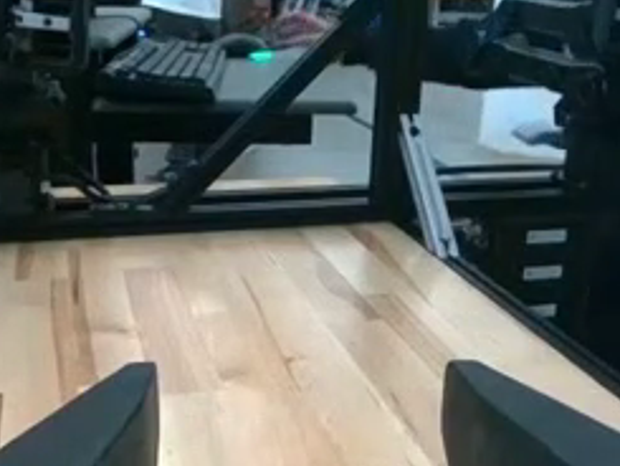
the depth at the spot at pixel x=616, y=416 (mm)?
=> 492
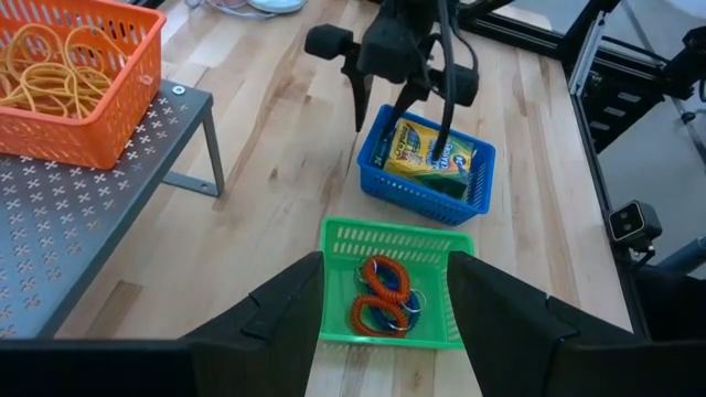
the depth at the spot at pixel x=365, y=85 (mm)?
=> 389
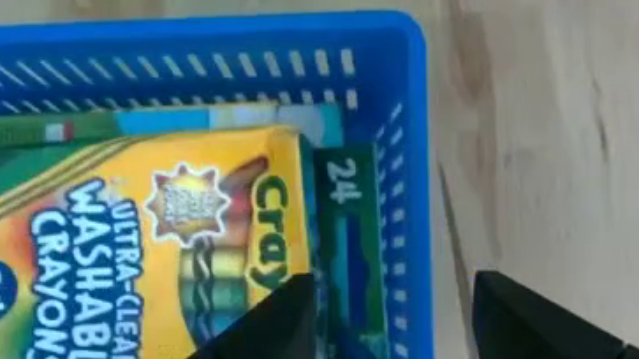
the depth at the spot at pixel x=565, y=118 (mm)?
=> 198
